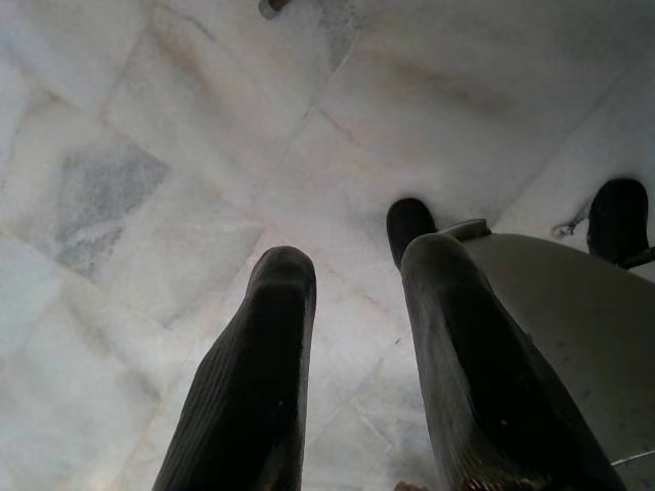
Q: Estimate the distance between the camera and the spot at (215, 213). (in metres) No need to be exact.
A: About 0.65 m.
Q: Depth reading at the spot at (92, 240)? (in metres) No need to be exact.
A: About 0.68 m.
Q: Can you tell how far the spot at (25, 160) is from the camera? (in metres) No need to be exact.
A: About 0.68 m.
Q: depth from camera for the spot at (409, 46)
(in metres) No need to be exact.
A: About 0.58 m.
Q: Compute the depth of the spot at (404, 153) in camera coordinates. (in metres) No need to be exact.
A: About 0.60 m.
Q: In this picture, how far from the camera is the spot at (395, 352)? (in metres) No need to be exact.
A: About 0.65 m.
